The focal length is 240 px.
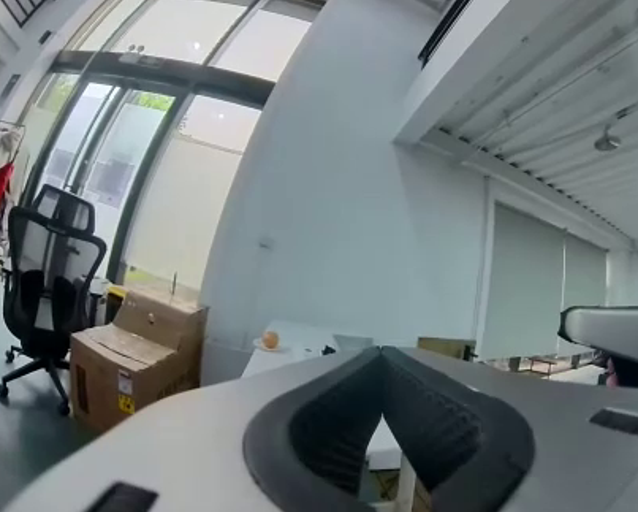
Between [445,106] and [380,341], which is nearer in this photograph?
[445,106]

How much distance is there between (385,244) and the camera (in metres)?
1.88

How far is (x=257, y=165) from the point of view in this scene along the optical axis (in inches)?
72.49

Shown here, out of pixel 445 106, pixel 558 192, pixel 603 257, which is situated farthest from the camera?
pixel 603 257

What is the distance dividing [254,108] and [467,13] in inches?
81.25

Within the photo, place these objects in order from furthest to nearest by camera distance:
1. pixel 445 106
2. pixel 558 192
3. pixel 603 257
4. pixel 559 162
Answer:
pixel 603 257 > pixel 558 192 > pixel 559 162 > pixel 445 106

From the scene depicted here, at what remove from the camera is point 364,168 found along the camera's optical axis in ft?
6.24

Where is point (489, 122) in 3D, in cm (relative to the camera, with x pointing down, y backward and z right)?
(-118.2, -153.5, 146.2)

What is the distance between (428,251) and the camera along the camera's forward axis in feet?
6.25

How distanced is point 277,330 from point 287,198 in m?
0.96

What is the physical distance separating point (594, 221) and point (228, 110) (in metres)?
5.21

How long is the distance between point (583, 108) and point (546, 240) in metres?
2.03

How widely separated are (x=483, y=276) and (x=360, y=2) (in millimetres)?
3636

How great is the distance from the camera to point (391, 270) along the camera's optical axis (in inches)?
73.62

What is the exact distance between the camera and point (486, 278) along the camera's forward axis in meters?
1.91

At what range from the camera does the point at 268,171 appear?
1.85 m

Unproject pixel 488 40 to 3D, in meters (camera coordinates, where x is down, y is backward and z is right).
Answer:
(-1.115, -0.714, 0.797)

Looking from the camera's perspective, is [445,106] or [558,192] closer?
[445,106]

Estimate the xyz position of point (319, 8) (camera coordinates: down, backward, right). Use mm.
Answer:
(-3358, -2358, -255)

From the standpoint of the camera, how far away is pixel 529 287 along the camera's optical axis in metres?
2.20

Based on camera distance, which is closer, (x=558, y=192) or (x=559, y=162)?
(x=559, y=162)

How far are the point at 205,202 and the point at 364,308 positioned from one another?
163.5 cm

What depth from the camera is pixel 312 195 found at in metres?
1.86
